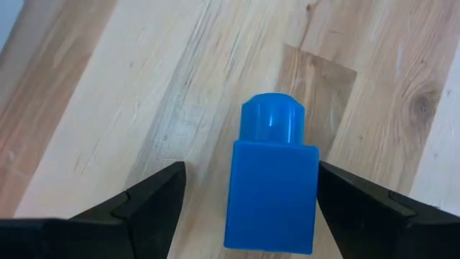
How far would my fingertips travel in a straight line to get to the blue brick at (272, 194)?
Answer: 28 millimetres
